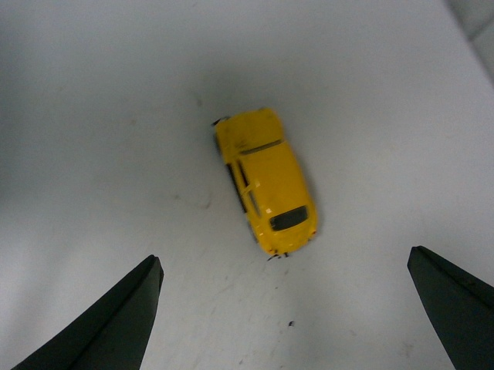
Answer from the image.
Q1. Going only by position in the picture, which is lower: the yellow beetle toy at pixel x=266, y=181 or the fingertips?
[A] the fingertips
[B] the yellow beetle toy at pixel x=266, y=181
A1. [A]

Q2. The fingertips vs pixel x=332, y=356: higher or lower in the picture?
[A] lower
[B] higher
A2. [B]

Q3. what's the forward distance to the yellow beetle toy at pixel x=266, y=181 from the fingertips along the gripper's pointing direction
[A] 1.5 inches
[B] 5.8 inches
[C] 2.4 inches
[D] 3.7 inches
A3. [D]

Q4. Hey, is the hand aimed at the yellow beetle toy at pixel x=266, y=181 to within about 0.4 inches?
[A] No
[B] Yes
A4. [A]

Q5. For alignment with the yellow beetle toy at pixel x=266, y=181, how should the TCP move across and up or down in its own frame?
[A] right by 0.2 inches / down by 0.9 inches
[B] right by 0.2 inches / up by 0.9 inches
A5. [A]

